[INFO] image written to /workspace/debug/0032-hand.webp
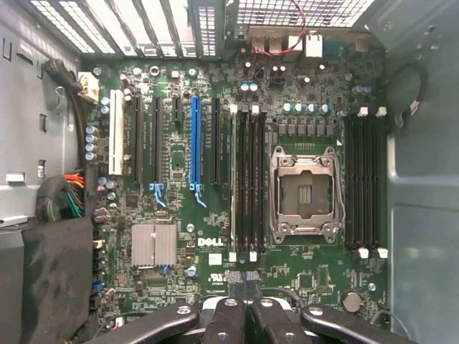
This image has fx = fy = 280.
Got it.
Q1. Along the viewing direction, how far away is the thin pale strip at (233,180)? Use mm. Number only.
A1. 297

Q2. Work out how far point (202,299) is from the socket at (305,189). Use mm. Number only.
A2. 159

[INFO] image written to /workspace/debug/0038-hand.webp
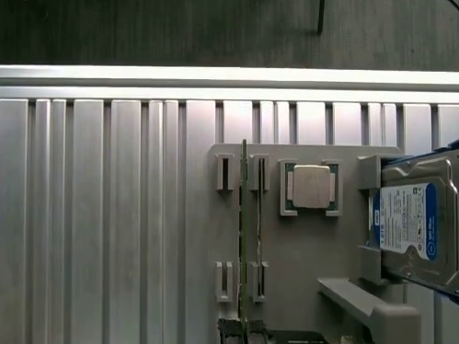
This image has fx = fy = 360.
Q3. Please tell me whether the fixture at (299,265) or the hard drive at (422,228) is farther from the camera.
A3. fixture

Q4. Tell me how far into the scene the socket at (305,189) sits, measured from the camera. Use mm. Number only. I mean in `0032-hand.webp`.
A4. 301

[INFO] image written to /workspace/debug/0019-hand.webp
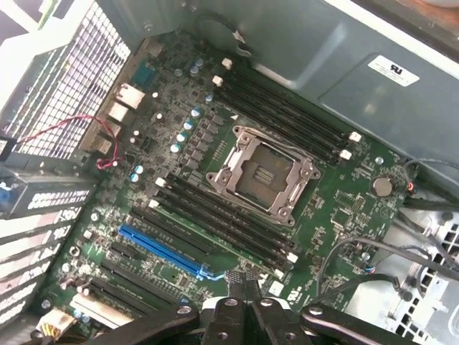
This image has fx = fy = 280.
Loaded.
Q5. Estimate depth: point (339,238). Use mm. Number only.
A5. 295

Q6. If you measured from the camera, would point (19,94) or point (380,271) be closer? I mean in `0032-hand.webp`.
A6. point (19,94)

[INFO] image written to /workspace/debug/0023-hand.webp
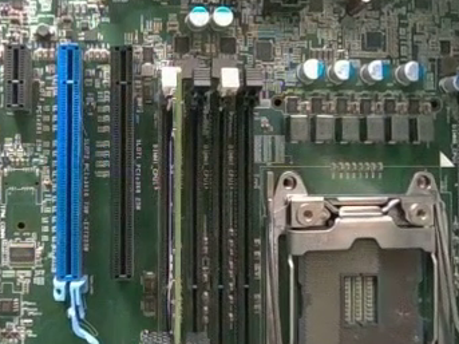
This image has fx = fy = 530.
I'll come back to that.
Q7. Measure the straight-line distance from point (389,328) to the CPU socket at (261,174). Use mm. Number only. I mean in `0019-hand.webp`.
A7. 221

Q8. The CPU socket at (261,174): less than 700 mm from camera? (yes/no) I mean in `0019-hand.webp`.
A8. yes

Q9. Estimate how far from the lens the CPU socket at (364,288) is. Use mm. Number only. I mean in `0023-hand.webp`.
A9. 224

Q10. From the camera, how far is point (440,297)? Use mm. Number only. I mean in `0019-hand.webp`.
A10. 218

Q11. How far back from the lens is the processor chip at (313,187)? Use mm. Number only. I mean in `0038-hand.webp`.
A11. 370

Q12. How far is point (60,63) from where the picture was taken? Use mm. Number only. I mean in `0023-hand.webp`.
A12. 194

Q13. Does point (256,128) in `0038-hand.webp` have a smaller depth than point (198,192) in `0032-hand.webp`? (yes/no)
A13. no

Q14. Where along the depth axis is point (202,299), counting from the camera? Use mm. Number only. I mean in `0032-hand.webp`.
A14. 295

